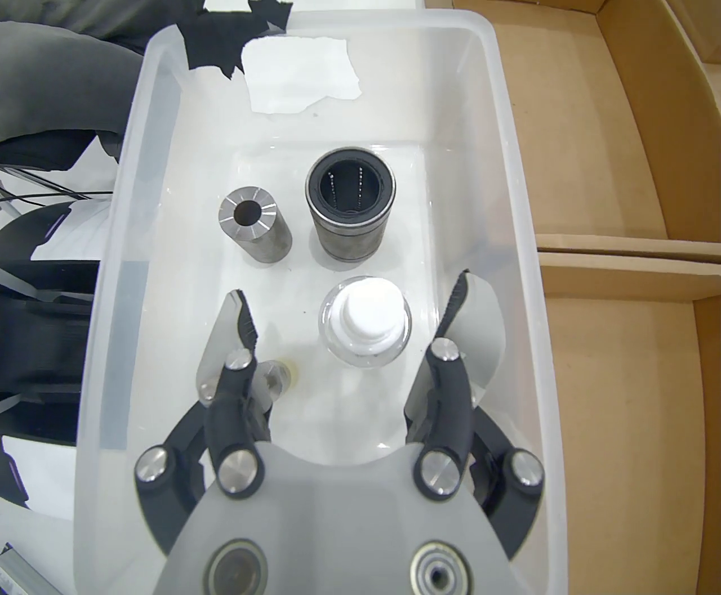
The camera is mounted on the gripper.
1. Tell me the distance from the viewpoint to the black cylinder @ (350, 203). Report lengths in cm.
18.5 centimeters.
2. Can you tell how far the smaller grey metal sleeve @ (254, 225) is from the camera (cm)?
16.9 centimeters.
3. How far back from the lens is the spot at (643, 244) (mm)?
146 millimeters.
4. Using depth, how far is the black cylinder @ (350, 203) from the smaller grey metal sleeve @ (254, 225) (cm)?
6.5 centimeters.
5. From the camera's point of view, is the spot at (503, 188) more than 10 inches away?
Nope.
